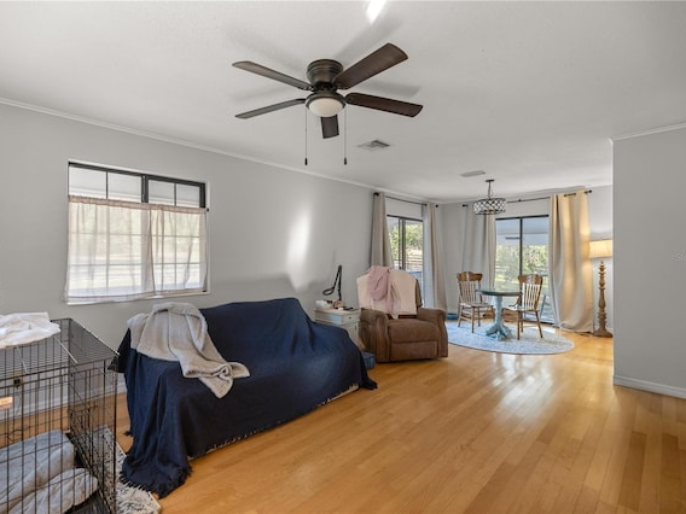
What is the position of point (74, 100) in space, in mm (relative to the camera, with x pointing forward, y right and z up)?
(2603, -2050, 1191)

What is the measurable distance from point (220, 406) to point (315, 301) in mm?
2614

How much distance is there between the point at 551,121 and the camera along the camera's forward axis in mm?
3127

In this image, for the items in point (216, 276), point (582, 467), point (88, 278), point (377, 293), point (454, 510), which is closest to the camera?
point (454, 510)

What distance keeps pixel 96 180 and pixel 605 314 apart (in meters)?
7.16

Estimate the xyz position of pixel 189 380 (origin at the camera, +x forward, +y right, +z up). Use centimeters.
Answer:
(229, -102, -82)

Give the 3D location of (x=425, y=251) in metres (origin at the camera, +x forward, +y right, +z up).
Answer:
(7.22, 1.68, 0.11)

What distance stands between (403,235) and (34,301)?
5.57 metres

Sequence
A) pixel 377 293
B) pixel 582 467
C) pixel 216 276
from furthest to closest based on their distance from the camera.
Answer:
pixel 377 293, pixel 216 276, pixel 582 467

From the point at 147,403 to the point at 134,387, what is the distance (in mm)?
338

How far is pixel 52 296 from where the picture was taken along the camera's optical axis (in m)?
2.79

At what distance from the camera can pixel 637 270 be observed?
3442 mm

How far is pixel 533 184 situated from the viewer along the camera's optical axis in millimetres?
5743

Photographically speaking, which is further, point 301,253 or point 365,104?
point 301,253

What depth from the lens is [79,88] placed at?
7.96 feet

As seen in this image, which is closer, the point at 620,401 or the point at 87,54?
the point at 87,54

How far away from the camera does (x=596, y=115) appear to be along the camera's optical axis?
300 centimetres

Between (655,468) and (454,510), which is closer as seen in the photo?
(454,510)

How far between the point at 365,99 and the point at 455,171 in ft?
10.8

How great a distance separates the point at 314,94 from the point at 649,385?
13.1 feet

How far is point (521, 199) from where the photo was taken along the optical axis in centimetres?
672

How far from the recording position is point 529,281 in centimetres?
585

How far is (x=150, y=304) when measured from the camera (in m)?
3.38
